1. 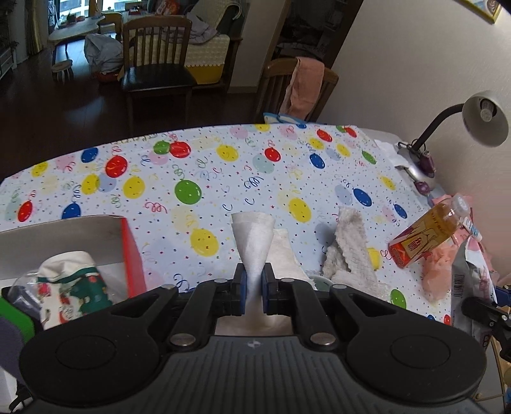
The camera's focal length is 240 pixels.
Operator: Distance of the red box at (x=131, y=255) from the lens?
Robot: 20.8 cm
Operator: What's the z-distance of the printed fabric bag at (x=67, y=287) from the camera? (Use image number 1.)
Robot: 17.3 cm
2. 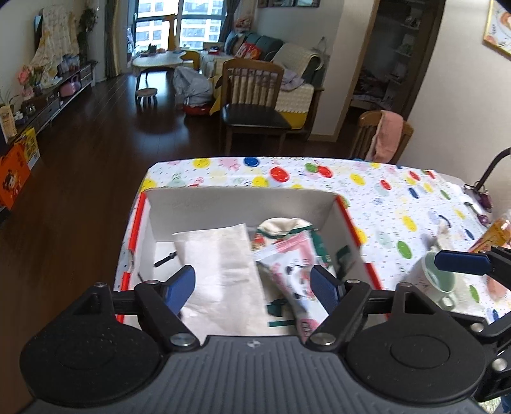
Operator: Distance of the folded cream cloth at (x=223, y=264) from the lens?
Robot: 24.9 cm
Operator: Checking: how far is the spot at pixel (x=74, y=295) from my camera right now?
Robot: 86.4 cm
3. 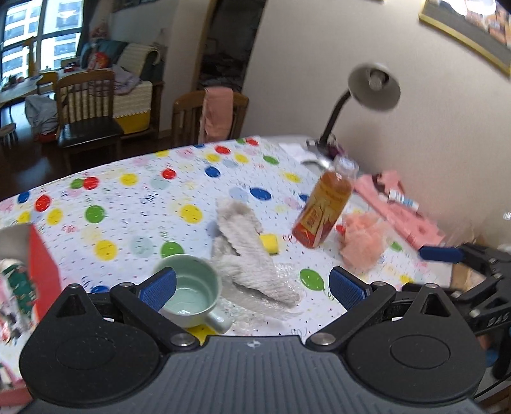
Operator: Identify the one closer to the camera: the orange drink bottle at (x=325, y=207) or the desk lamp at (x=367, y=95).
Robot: The orange drink bottle
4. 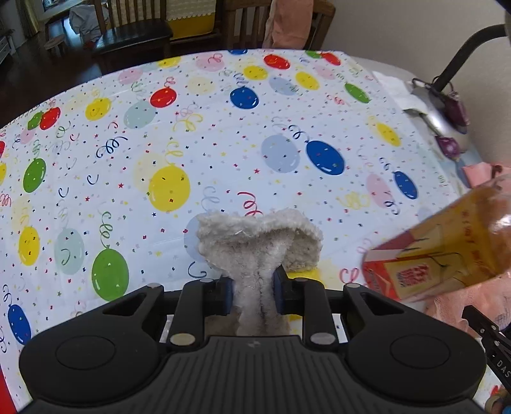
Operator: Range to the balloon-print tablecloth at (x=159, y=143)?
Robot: 23.9 cm
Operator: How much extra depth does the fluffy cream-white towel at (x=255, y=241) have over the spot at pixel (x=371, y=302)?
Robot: 5.0 cm
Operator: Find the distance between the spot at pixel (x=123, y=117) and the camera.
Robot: 24.9 cm
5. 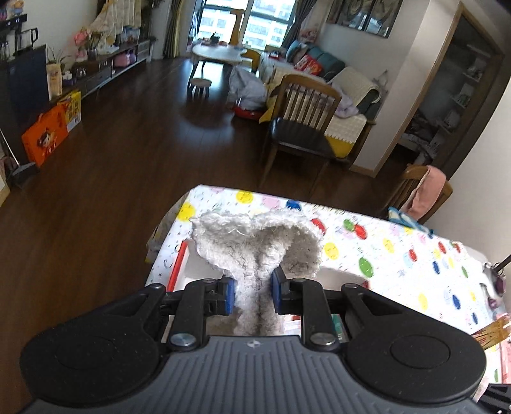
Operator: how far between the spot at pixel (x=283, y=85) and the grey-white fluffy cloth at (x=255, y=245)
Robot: 160.7 cm
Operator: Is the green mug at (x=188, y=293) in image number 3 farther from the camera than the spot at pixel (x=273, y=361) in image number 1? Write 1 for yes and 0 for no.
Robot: 1
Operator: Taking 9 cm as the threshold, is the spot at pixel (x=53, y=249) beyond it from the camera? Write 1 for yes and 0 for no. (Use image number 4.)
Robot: 1
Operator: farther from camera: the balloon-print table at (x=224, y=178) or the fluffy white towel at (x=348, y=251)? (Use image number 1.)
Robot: The balloon-print table
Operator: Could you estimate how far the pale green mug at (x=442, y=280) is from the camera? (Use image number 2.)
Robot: 31.7 cm
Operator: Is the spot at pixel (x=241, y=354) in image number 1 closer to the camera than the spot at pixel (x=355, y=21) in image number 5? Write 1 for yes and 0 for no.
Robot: 1
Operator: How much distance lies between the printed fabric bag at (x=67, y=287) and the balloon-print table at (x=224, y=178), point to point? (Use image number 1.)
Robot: 30.3 cm
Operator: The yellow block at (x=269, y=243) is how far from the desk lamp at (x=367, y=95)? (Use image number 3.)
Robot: 45.6 cm
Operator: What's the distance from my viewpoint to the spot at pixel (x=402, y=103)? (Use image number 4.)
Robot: 35.0 cm
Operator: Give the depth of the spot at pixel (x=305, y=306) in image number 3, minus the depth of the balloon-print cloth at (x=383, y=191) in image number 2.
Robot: -19.7 cm
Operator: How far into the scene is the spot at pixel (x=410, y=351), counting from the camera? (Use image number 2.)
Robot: 4.2 cm
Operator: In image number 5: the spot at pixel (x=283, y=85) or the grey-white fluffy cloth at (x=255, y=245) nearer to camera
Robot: The grey-white fluffy cloth at (x=255, y=245)
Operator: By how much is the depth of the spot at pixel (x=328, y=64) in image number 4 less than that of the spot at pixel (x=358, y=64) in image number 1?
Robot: 50.9 cm
